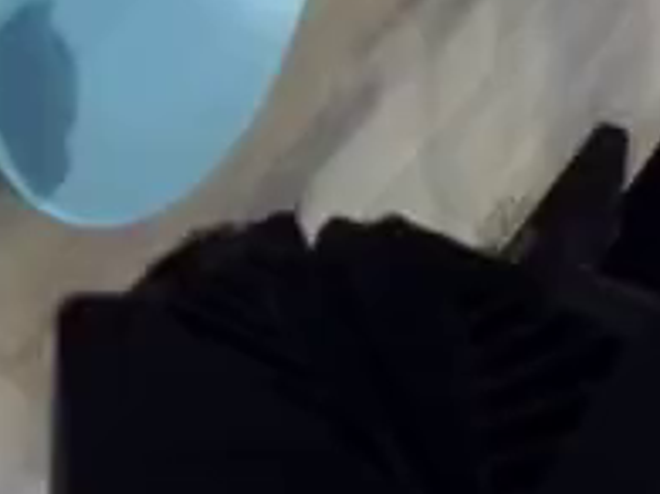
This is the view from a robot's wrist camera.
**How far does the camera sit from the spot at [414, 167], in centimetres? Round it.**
42 cm

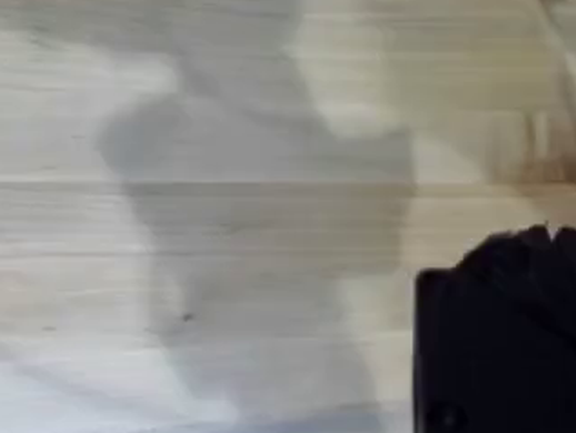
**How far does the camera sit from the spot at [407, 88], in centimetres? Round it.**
38 cm

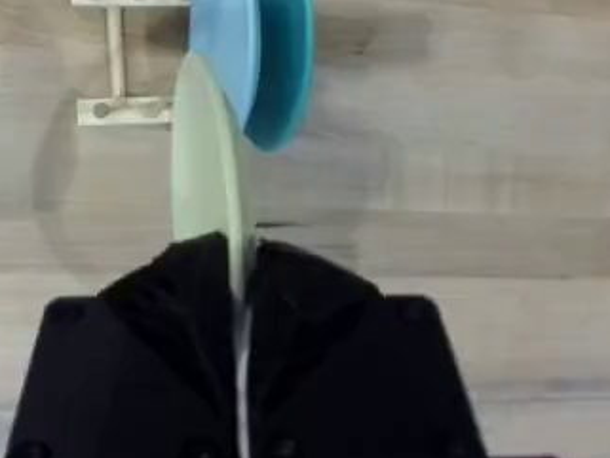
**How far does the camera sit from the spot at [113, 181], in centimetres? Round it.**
42 cm

